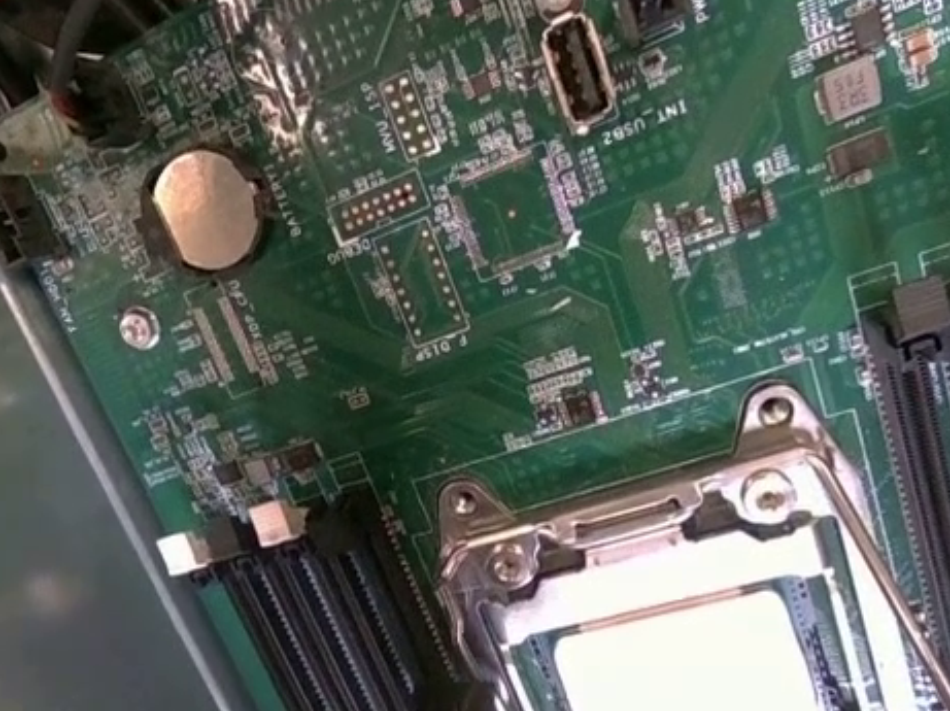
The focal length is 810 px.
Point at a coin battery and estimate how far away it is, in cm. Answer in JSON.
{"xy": [205, 207], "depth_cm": 13.9}
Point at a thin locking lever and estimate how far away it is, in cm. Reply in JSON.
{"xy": [932, 672], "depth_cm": 13.9}
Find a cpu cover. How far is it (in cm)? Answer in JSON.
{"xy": [633, 528], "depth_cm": 14.0}
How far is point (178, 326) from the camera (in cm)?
15.3
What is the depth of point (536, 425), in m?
0.145
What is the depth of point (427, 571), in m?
0.160
